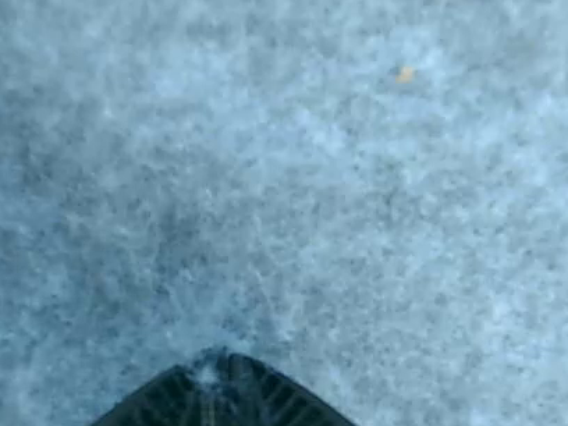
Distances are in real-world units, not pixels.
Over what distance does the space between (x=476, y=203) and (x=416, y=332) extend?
2.6 cm

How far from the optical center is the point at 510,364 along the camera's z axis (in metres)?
0.12

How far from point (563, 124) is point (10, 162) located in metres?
0.10

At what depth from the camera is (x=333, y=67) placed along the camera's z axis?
4.51 inches

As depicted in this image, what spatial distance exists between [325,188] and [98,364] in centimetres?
5.4

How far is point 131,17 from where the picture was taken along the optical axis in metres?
0.11

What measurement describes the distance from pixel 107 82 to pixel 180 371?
2.12 inches

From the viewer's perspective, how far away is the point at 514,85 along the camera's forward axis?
11.5cm

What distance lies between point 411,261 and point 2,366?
0.08 m

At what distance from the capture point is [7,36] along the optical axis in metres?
0.12

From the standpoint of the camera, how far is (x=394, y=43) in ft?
0.38

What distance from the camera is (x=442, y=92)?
11.5 cm

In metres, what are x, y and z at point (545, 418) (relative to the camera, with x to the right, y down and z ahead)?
(0.049, 0.039, 0.117)

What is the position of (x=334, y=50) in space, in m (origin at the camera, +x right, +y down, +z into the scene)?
(0.009, -0.029, 0.114)

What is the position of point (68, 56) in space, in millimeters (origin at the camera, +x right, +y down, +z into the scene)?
(-39, -28, 115)

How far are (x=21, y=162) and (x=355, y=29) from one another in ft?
0.21

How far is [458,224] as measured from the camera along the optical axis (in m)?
0.12

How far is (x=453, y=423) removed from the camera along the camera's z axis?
11.7 centimetres
